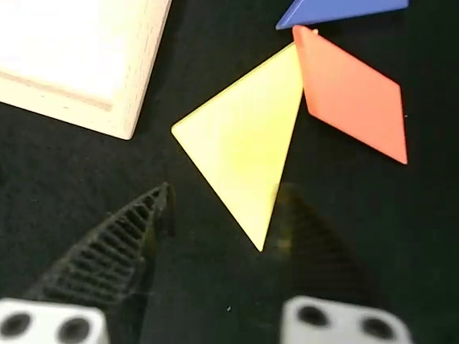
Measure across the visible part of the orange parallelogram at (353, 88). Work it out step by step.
Physical size: about 2.7 cm
Edges: (330, 124), (368, 66)
Apparent size = sqrt((368 - 330)^2 + (124 - 66)^2) = 69 px
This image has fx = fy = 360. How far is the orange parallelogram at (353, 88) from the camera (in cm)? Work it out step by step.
Distance = focal length * physical size / apparent size = 360 * 2.7 / 69 = 14.1 cm
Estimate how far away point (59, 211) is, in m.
0.172
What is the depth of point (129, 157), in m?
0.164
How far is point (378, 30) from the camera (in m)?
0.148
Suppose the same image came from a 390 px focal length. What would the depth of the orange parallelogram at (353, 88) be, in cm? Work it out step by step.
Distance = focal length * physical size / apparent size = 390 * 2.7 / 69 = 15.3 cm
